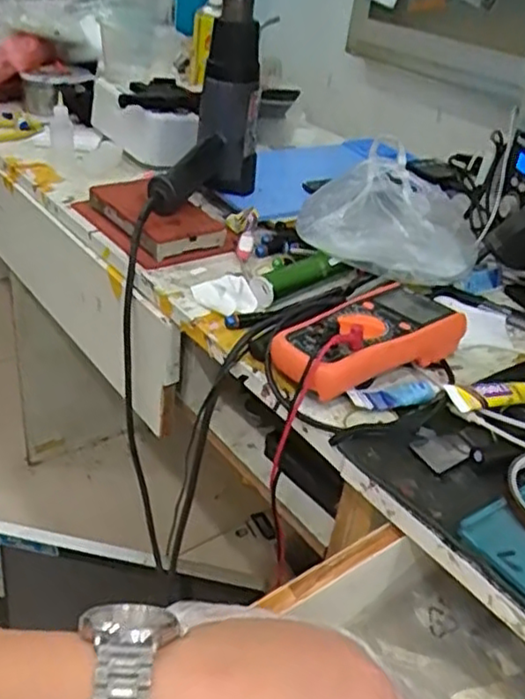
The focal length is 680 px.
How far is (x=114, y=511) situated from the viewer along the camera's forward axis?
1.635 metres

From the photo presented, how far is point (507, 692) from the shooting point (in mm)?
490

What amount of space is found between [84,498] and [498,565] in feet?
4.291

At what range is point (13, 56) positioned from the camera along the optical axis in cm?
117.2

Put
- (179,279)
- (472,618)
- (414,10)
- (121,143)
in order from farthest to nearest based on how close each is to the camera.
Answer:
(414,10)
(121,143)
(179,279)
(472,618)

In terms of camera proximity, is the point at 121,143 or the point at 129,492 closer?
the point at 121,143

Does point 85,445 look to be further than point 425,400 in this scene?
Yes

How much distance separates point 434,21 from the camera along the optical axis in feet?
3.655

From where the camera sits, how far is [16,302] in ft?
4.176

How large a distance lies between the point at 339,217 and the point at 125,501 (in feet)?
3.603

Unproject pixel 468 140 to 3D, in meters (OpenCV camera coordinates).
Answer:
(0.366, -0.373, 1.223)

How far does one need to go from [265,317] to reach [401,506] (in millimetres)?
252

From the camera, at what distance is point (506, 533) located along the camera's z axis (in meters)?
0.475

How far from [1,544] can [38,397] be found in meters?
0.633

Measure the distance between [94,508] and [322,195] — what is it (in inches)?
43.72

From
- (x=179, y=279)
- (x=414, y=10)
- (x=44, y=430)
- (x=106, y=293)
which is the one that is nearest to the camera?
(x=179, y=279)

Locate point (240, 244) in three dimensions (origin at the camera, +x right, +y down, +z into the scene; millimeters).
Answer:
(-26, -127, 815)

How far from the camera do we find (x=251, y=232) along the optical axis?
86.1cm

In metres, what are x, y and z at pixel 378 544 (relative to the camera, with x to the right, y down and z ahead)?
(0.085, 0.144, 0.502)

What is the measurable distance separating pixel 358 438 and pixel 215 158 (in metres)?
0.466

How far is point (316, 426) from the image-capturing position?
578 mm

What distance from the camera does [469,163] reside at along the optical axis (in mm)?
1063
